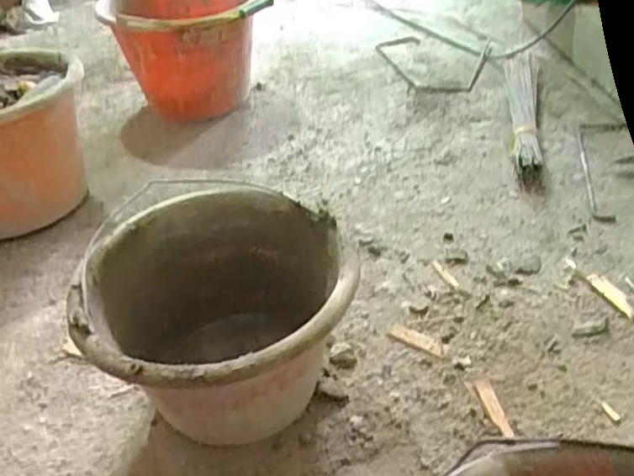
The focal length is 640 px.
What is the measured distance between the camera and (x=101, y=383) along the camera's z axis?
2.191 feet

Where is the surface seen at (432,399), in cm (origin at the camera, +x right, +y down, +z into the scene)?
(11.3, 15.7, 62.8)

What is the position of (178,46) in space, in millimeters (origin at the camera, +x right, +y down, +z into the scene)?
(-229, -317, 1063)

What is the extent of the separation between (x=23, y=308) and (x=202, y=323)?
0.785 ft

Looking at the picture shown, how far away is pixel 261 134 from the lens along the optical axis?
108.3cm

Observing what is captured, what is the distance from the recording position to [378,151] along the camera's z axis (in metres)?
1.019

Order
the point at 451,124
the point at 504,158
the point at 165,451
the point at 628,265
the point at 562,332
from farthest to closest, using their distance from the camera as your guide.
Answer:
the point at 451,124
the point at 504,158
the point at 628,265
the point at 562,332
the point at 165,451

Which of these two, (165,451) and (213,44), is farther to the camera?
(213,44)

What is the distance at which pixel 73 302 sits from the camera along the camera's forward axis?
1.761ft

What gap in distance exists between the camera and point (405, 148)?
1006 mm

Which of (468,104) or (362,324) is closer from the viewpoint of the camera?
(362,324)

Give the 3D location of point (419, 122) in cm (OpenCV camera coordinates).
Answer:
(17.3, -19.5, 108.5)

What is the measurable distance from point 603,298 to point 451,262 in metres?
0.172

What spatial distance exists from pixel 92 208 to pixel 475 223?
0.531 meters

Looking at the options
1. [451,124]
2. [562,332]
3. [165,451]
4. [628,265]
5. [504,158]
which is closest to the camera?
[165,451]

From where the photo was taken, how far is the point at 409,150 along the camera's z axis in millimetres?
998

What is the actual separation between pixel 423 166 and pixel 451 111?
0.190 m

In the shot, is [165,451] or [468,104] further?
[468,104]

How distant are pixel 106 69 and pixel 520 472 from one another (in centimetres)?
124.2

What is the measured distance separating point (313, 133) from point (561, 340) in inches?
22.15

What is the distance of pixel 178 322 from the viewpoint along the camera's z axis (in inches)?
26.43

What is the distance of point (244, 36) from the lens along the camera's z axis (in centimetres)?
109.3

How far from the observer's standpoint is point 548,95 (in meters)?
1.109
